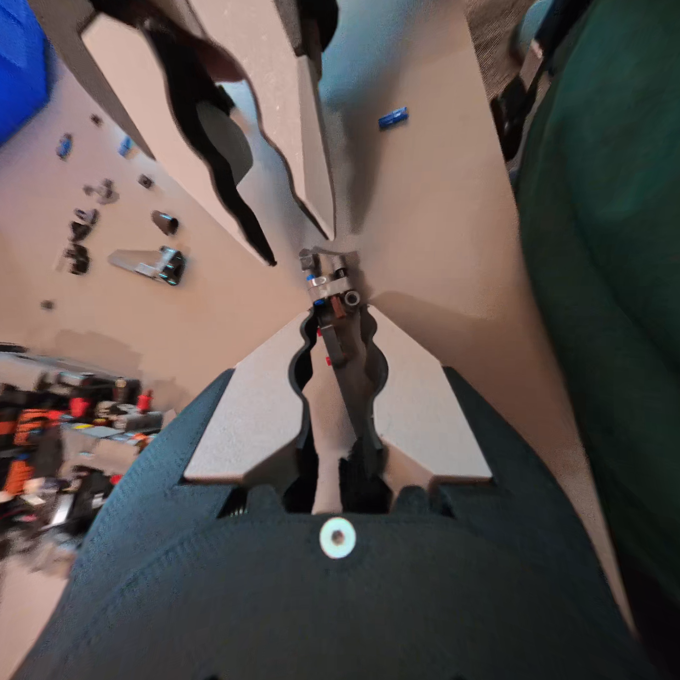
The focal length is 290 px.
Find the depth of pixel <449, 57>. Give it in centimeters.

15.6

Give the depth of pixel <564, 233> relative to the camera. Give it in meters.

0.103

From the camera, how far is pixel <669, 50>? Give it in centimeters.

6.8

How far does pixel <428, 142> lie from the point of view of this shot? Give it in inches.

6.1

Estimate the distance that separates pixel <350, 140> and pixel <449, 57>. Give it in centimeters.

6.5

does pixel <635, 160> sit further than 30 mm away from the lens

Yep.

